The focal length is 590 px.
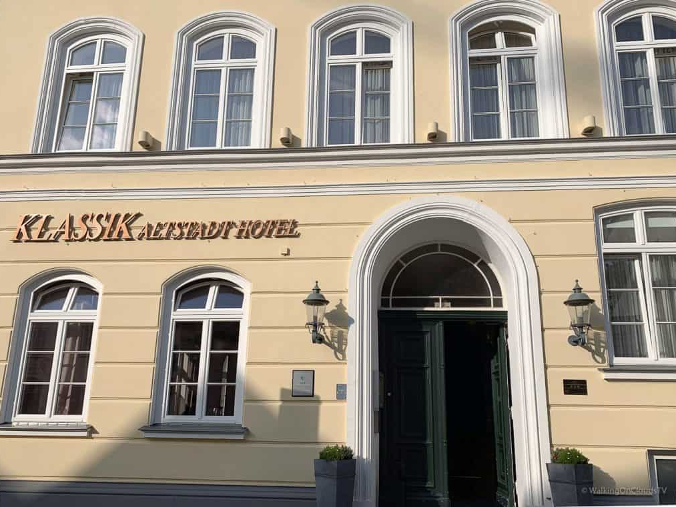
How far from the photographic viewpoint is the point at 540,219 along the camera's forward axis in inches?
298

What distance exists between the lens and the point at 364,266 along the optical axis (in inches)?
299

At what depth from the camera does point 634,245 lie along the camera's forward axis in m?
7.41

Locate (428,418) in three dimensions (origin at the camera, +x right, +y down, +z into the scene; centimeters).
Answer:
(119, 218, 777)

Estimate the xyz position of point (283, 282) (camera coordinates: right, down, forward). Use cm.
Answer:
(-71, 38, 766)

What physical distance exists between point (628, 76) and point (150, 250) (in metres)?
6.99

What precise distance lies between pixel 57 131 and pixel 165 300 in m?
3.23

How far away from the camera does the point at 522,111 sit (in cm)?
816

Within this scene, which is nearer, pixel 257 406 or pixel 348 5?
pixel 257 406

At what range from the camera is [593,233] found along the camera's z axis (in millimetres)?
7427

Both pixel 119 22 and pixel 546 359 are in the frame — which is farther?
pixel 119 22

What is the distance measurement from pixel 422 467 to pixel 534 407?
5.65ft

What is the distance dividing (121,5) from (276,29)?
8.17ft

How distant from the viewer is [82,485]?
7.30 meters

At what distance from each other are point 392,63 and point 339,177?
6.46 feet

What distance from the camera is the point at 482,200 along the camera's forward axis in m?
7.69

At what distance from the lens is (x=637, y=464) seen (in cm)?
669

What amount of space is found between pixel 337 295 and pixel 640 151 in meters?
4.34

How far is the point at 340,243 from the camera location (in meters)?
7.72

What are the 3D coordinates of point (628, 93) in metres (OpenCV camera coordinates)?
(3.99, -2.19, 8.07)
